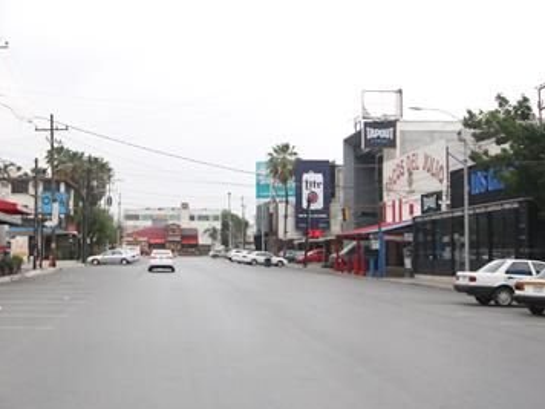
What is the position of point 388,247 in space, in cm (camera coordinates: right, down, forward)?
(811, 304, 7050)

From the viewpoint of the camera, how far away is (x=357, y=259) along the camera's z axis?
6846 centimetres

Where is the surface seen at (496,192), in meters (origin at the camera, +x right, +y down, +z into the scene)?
(11.05, -0.62, 49.91)

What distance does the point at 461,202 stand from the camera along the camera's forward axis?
180 ft

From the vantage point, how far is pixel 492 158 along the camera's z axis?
133 ft

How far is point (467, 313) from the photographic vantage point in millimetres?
27126

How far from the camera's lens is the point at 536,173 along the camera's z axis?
37993 mm

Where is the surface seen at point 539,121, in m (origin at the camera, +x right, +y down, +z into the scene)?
(10.16, -3.19, 38.67)

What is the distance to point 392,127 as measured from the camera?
76.6 metres

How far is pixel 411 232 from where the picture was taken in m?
63.7

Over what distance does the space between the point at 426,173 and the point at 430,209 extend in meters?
3.45

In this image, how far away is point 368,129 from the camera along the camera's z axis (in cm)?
7699

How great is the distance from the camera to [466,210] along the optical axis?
47002 millimetres
